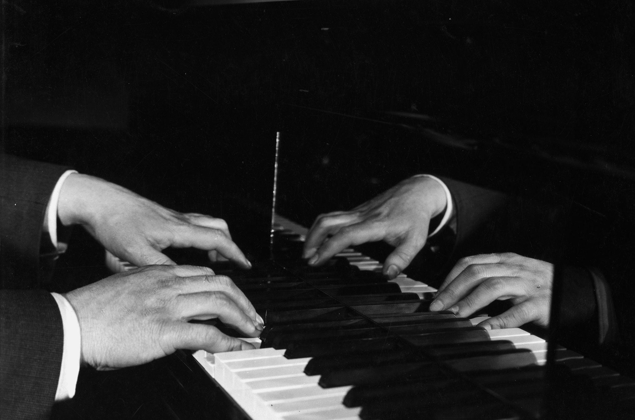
Query: From the white shirt cuff @ (68, 350), how far is the point at (397, 107)?
A) 51.2 cm B) 13.7 cm C) 33.0 cm D) 21.3 cm
Result: C)
Query: What is the Euclidean distance between the point at (481, 304) and the point at (465, 288)?
Result: 1.9 cm
Query: The white shirt cuff @ (68, 350) — depth?
A) 41.2 cm B) 66.3 cm
Result: B)
Query: whats closer to the camera the point at (306, 187) or the point at (481, 304)
A) the point at (481, 304) B) the point at (306, 187)
Result: A)
Query: How far away from the viewer does the point at (465, 288) sit?
A) 67.9 cm B) 10.4 cm C) 36.4 cm D) 19.5 cm
Result: A)
Query: What distance separates the point at (397, 107) from the camera?
A) 71.0 cm B) 8.9 cm C) 17.8 cm D) 35.5 cm
Result: A)
